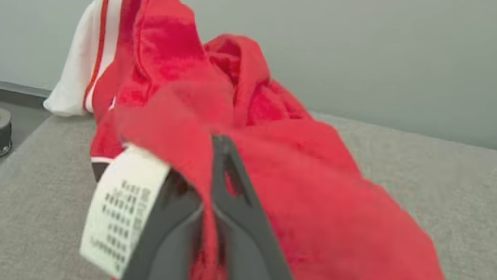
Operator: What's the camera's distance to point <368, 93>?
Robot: About 56.0 centimeters.
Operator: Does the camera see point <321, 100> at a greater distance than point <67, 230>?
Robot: Yes.
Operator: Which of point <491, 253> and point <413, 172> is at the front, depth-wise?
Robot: Point <491, 253>.
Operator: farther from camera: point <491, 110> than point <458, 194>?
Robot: Yes.
